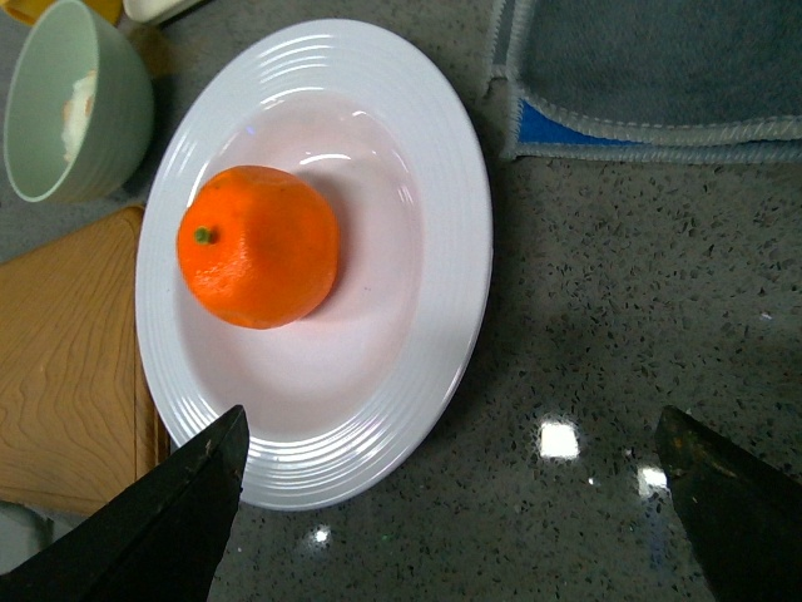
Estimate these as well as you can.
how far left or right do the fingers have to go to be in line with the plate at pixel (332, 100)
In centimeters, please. 4.2 centimeters left, roughly.
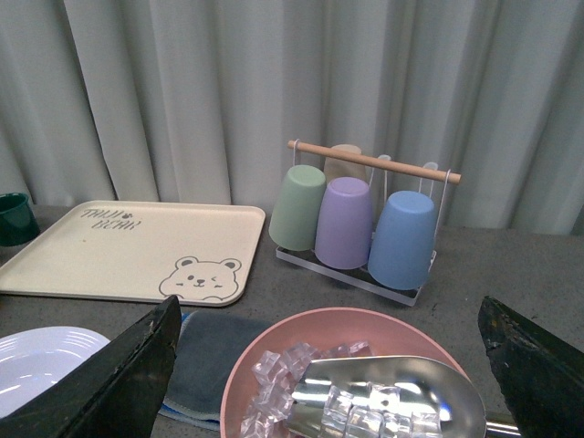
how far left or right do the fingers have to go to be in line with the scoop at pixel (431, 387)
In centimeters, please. 10.0 centimeters right, roughly.
